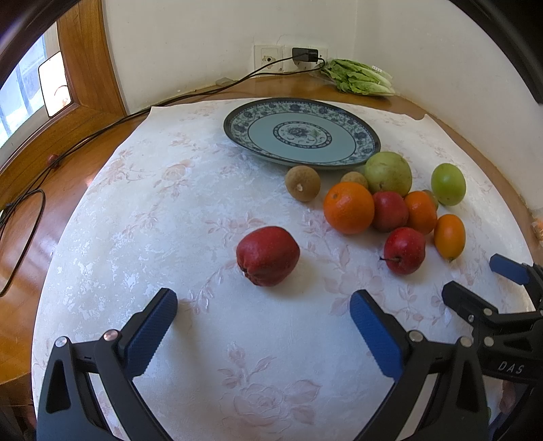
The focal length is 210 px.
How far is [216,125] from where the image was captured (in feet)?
0.786

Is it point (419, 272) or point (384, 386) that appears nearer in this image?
point (384, 386)

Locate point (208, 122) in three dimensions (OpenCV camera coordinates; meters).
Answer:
(-0.072, -0.148, 0.246)

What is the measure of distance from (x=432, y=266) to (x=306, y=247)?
10.6cm

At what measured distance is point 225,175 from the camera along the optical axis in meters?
0.176

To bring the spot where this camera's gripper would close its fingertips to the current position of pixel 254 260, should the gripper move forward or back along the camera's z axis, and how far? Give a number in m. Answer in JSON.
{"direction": "back", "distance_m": 0.033}

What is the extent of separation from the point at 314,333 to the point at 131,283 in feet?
0.387

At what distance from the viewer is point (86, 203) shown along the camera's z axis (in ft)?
0.527

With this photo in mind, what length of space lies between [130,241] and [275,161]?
5.13 inches

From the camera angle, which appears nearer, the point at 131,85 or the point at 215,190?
the point at 215,190

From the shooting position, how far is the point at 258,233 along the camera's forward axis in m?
0.105

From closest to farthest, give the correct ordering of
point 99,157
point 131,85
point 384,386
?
point 384,386, point 99,157, point 131,85

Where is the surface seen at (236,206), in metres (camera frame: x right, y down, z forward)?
(-0.019, -0.020, 0.155)

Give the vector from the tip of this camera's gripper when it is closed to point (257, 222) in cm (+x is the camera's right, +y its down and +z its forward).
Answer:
(-0.3, -4.2, 1.5)

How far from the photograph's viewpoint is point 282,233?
0.105 meters

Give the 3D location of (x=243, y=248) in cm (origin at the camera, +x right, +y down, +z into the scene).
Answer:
(-0.9, 0.7, 10.2)

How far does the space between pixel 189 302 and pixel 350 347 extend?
0.310 feet

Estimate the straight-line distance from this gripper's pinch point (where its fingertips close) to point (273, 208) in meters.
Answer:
0.058

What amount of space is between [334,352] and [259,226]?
0.307ft

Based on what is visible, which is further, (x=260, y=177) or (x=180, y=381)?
(x=260, y=177)

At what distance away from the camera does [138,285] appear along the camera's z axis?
4.60 inches

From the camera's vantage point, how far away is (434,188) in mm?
158

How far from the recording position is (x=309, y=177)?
144 mm

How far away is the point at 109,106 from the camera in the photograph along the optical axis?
0.281 m

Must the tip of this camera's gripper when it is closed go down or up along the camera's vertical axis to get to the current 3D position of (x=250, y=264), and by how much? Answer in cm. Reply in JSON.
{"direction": "up", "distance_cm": 2.0}

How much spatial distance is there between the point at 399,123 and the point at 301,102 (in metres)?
0.191

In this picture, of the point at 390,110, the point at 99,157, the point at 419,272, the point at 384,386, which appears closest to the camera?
the point at 384,386
